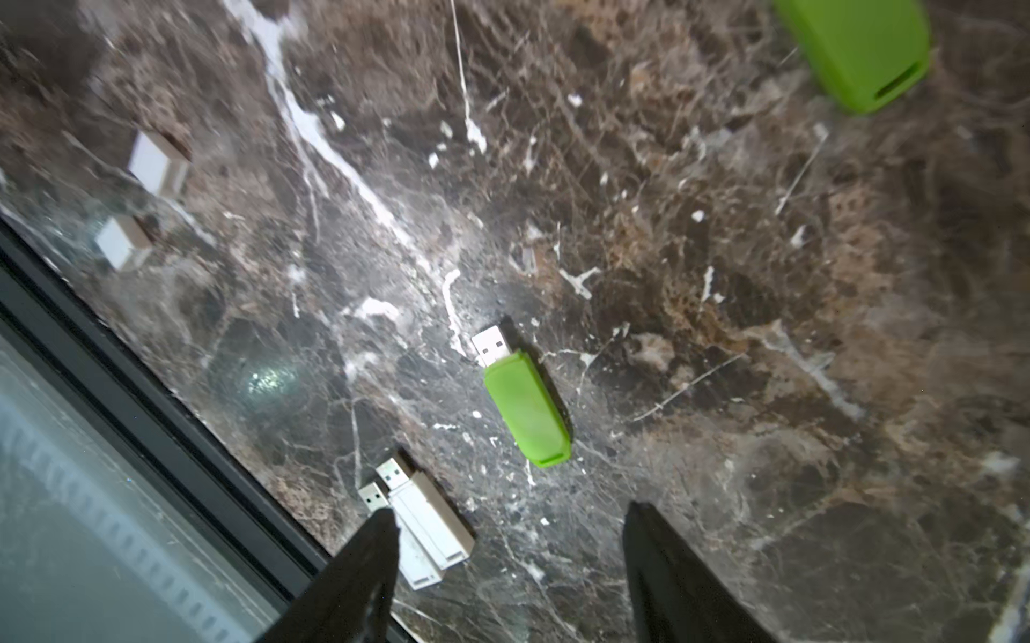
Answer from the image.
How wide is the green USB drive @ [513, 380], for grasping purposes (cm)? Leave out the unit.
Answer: 2.0
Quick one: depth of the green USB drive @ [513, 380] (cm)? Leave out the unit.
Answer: 13.3
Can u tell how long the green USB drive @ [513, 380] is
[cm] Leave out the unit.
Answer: 5.5
